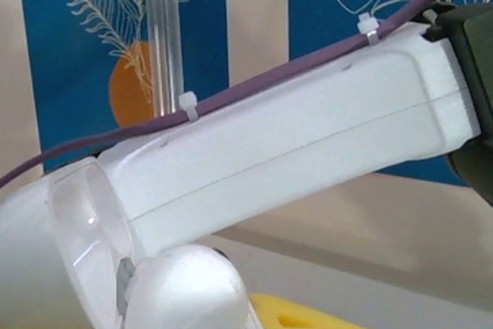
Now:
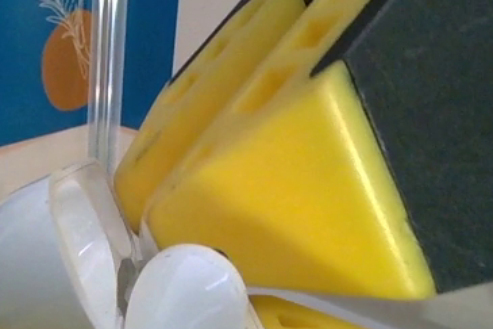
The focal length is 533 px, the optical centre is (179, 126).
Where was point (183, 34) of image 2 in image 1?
[234, 51]
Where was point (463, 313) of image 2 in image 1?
out of view
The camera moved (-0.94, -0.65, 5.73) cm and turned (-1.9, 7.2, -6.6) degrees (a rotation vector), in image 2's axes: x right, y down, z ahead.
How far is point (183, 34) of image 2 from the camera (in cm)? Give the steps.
Match in image 1: (234, 51)
Lens distortion: small
Corrected for the turn = (234, 51) rotated by (1.9, -7.2, 6.6) degrees = (176, 36)
Shift in x = 176 − 183 = -7 px, too small to triangulate
Estimated depth ≈ 81.9 cm
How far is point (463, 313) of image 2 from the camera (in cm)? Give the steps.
Match in image 1: out of view, so can't triangulate
Estimated depth ≈ 65.6 cm
